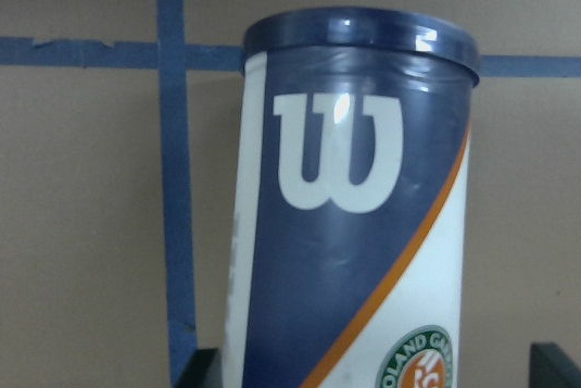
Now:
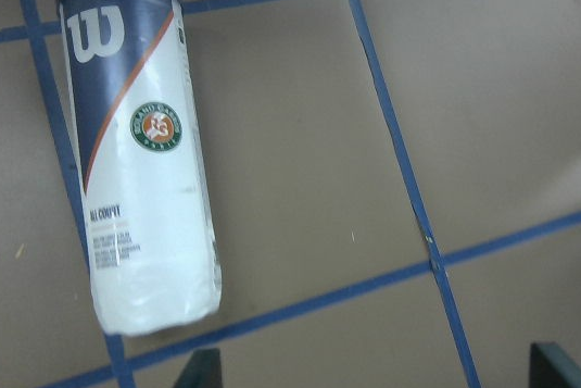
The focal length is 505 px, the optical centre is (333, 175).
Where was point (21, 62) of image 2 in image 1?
[136, 112]
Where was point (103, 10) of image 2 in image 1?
[368, 104]
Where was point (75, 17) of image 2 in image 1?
[298, 100]
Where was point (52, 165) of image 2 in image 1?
[154, 314]
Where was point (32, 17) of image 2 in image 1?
[171, 31]
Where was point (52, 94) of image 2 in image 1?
[179, 180]
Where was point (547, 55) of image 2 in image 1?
out of view
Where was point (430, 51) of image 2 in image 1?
out of view
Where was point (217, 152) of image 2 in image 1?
hidden
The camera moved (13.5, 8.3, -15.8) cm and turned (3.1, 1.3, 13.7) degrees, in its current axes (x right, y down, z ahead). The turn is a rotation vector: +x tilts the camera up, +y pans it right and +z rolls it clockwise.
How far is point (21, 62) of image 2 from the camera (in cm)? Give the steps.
Match in image 1: (136, 112)
Lens distortion: small
With the camera's turn undone = (136, 112) rotated by (-3.1, -1.3, -13.7) degrees = (117, 189)
Shift in y = 189 − 62 = 127 px
Pixels from centre = 189 − 175 = 14 px
Depth = (focal length × move down − pixels from centre × move ahead) ÷ shift = (505 × 8.3 − 14 × (-15.8)) ÷ 127 = (4191.5 − (-221.2)) ÷ 127 = 4412.7 ÷ 127 = 34.7 cm
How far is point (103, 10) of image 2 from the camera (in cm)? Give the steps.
Match in image 1: (368, 104)
Lens distortion: small
With the camera's turn undone = (368, 104) rotated by (-3.1, -1.3, -13.7) degrees = (342, 127)
Shift in x = 342 − 103 = 239 px
Pixels from centre = 342 − 333 = 9 px
Depth = (focal length × move right − pixels from centre × move ahead) ÷ shift = (505 × 13.5 − 9 × (-15.8)) ÷ 239 = (6817.5 − (-142.2)) ÷ 239 = 6959.7 ÷ 239 = 29.1 cm
